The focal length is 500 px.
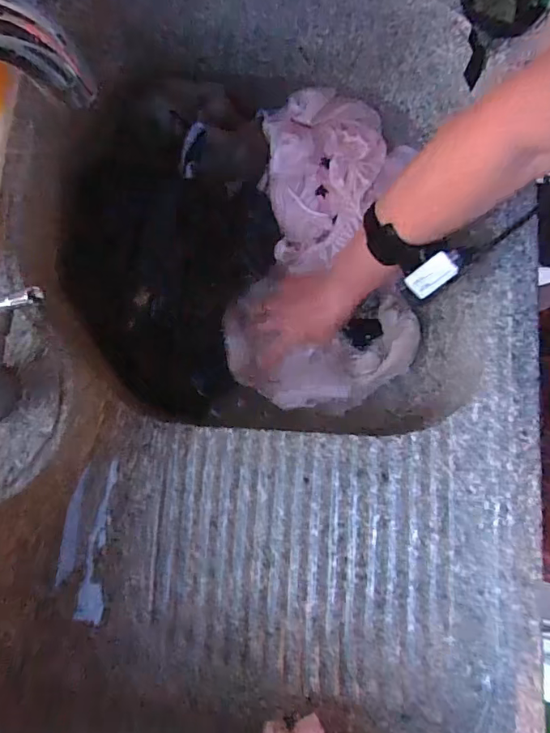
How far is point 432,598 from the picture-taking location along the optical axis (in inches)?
19.24

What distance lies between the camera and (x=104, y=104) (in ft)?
1.908

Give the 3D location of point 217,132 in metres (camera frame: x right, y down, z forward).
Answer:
(-0.079, -0.291, 0.594)

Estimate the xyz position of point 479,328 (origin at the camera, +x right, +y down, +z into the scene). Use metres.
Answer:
(0.197, -0.041, 0.536)

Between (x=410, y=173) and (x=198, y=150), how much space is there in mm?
288

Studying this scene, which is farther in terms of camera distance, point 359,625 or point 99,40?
point 99,40

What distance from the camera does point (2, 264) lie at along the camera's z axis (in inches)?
16.90

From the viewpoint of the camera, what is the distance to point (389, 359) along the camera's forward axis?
0.633m

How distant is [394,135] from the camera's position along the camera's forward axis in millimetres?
711

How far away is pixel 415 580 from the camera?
0.493m

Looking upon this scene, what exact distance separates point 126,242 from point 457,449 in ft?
1.399

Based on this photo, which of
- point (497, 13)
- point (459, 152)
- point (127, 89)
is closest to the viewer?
point (459, 152)

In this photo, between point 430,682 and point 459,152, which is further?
point 430,682

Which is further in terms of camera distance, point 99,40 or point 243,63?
point 243,63

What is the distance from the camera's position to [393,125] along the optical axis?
70.6cm

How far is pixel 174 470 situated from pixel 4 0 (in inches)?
17.12

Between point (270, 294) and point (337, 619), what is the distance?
1.175 ft

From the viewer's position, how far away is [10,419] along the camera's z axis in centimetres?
41.5

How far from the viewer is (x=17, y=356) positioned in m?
0.422

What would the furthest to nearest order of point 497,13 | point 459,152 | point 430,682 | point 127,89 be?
point 127,89, point 497,13, point 430,682, point 459,152

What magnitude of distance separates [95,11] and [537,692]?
2.637 feet

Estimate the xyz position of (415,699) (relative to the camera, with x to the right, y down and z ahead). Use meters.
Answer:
(0.117, 0.296, 0.480)

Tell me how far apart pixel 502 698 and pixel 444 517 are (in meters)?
0.151
